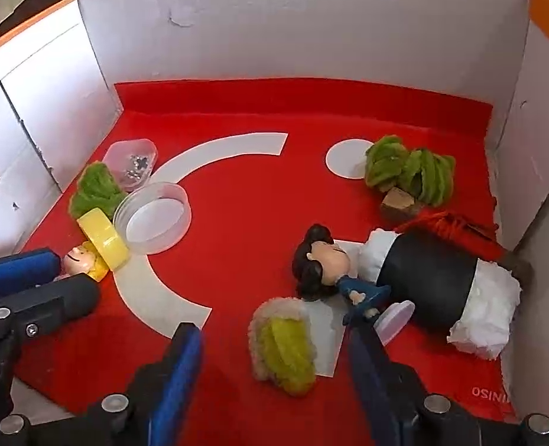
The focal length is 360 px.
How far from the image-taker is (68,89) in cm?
20.9

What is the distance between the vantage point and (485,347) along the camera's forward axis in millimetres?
103

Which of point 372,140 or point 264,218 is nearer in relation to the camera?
point 264,218

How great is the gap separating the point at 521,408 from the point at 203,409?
0.115 m

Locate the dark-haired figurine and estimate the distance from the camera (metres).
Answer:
[327, 261], 0.135 metres

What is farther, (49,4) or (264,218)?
(49,4)

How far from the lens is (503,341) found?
0.101 metres

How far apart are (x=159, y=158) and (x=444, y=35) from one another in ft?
0.594

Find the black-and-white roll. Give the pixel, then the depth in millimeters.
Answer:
[442, 282], 119 millimeters

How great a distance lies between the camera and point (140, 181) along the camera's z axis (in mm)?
197

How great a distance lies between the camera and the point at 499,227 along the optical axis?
153 millimetres

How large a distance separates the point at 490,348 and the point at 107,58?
28.1 centimetres

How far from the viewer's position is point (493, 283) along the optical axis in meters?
0.114

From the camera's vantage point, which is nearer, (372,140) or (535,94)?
(535,94)

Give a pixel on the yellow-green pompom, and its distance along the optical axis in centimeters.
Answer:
[282,350], 11.6 centimeters

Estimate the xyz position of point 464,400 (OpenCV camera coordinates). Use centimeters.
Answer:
(6.7, 6.1, 10.4)

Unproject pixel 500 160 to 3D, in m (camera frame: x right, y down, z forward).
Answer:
(0.125, -0.036, 0.173)

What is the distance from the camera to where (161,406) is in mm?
73

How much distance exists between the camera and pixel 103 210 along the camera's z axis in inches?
6.88

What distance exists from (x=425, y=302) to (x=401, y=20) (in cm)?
14.1
